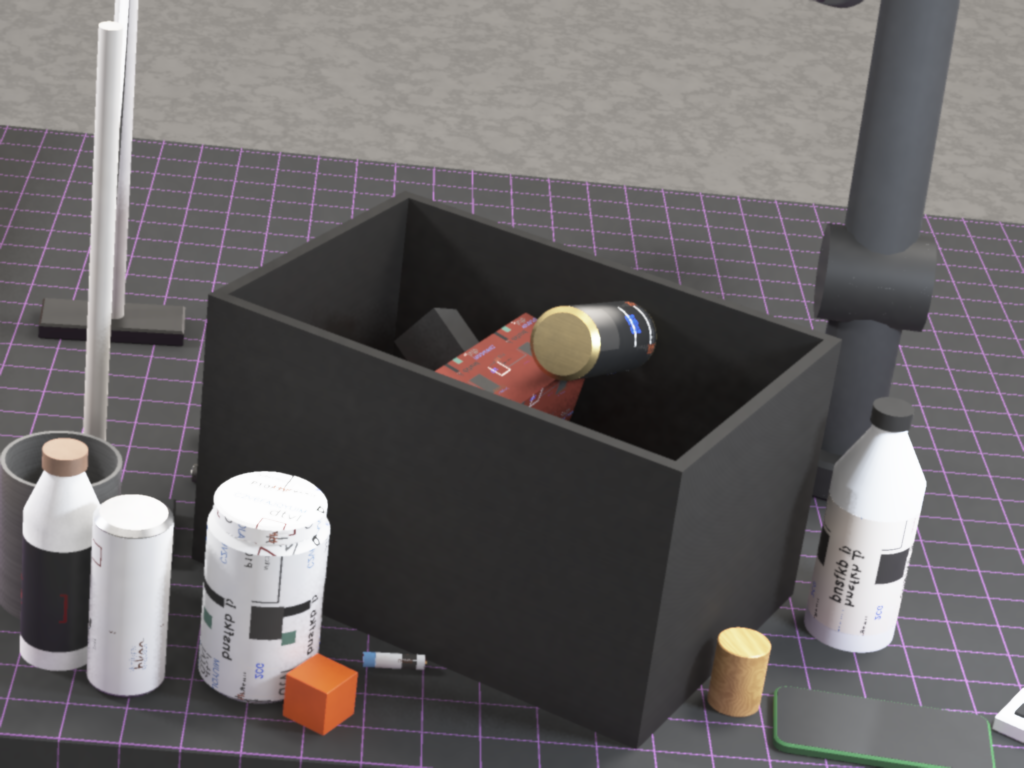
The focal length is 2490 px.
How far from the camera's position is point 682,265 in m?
2.45

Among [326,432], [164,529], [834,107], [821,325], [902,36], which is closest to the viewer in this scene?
[164,529]

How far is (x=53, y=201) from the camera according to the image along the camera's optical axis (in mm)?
2415

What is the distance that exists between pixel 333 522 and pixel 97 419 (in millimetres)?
195

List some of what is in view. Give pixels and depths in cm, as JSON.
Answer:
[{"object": "battery", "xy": [394, 660], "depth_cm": 176.2}, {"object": "bottle", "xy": [58, 560], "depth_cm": 167.8}]

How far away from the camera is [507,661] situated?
174.5 cm

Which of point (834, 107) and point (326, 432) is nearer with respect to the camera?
point (326, 432)

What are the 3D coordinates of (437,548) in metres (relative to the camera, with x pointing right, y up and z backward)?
(-0.052, -0.115, -1.741)

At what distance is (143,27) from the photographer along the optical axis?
5.14 m

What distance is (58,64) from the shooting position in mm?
4896

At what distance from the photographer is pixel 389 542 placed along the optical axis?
176.2 centimetres

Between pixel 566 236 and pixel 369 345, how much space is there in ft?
1.76

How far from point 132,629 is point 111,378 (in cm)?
47.5

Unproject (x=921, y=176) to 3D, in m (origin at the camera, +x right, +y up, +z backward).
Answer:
(0.324, 0.164, -1.971)

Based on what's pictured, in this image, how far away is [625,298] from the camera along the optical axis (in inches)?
74.44

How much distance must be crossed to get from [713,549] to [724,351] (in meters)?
0.20

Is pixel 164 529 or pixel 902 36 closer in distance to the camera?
pixel 164 529

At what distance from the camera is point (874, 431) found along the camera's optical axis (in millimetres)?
1802
